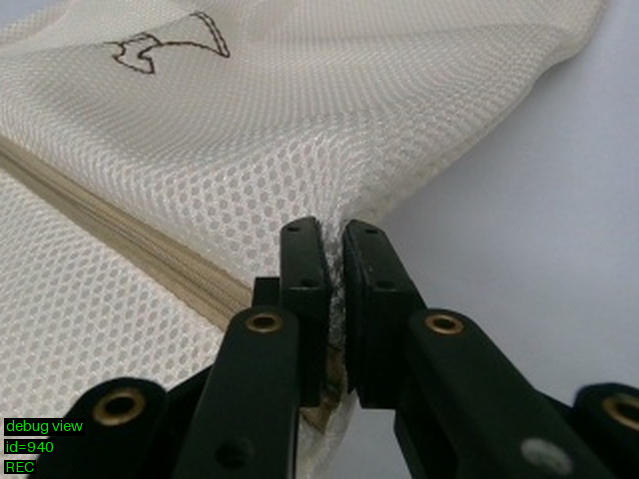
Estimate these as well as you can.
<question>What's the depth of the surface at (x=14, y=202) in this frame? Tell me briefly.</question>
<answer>Roughly 0.183 m from the viewpoint.</answer>
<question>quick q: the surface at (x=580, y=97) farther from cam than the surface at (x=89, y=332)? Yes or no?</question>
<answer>yes</answer>
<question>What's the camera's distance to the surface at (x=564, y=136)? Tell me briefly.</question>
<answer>Looks like 0.212 m.</answer>
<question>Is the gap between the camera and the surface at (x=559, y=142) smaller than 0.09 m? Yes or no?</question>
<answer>no</answer>
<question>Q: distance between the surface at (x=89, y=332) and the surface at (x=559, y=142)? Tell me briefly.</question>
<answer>Around 0.217 m, point to point.</answer>
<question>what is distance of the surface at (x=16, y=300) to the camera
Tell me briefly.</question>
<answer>0.157 m or so.</answer>
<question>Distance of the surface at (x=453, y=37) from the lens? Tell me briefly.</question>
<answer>The surface at (x=453, y=37) sits about 0.232 m away.</answer>
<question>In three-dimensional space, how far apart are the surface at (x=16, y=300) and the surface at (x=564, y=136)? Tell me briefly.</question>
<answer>Roughly 0.247 m.</answer>
